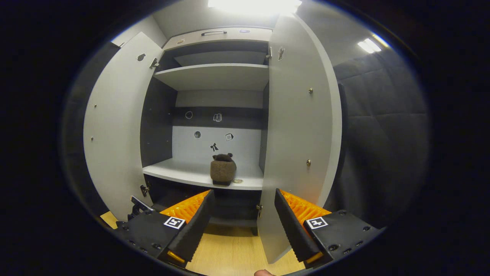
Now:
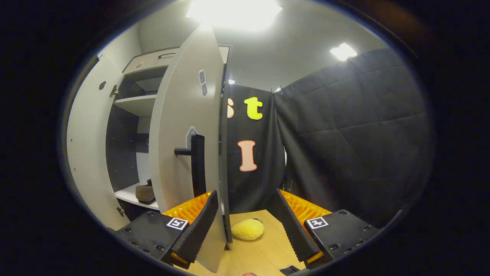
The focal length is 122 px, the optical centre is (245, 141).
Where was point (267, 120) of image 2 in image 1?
hidden
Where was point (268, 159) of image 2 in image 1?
hidden
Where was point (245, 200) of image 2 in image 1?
hidden
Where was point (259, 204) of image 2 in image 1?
hidden
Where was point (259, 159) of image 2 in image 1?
hidden
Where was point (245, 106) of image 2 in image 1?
hidden
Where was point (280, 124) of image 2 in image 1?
hidden
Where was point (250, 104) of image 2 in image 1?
hidden
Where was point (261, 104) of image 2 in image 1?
hidden
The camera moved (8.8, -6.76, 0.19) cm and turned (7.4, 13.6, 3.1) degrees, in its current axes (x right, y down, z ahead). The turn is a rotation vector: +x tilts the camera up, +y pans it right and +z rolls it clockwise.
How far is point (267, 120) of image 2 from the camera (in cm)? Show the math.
Same point in image 1: hidden, so can't triangulate
Depth by eye ≈ 128.4 cm
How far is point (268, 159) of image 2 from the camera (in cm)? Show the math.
Same point in image 1: hidden, so can't triangulate
Depth by eye ≈ 120.5 cm
